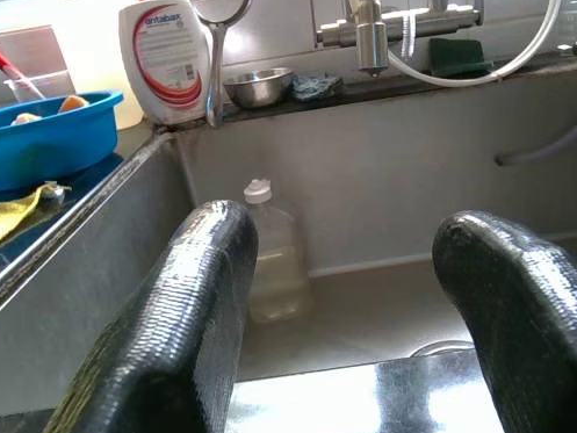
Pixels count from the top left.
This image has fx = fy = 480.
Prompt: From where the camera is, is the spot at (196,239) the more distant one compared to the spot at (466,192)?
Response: no

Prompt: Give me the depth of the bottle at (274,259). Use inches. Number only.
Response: 21.1

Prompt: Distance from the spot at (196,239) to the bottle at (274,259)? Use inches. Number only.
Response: 18.1

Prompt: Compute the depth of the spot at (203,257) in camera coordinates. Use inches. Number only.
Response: 2.9

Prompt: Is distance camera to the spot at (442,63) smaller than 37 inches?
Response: yes

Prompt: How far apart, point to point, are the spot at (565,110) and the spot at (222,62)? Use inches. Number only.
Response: 15.9

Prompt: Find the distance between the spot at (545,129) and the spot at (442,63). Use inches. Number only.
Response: 5.6

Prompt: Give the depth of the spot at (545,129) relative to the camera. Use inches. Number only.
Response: 20.7

